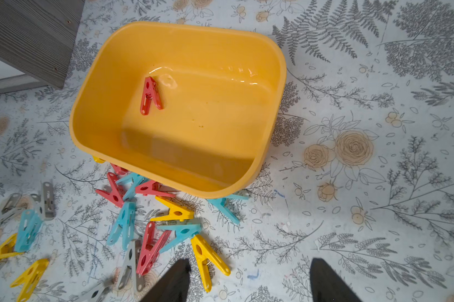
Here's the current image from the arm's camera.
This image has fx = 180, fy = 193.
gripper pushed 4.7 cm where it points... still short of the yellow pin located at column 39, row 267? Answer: yes
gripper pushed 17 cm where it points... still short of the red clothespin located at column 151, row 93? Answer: yes
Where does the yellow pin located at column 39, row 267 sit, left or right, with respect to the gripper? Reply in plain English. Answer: Aligning the TCP with the yellow pin located at column 39, row 267 requires a shift to the left.
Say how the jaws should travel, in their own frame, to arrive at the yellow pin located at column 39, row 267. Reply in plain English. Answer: Measured from the fingertips in the gripper's frame, the yellow pin located at column 39, row 267 lies 0.295 m to the left, 0.147 m down and 0.105 m forward.
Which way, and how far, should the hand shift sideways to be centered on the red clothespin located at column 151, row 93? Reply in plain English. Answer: The lateral offset of the red clothespin located at column 151, row 93 from the gripper fingertips is 0.147 m to the left.
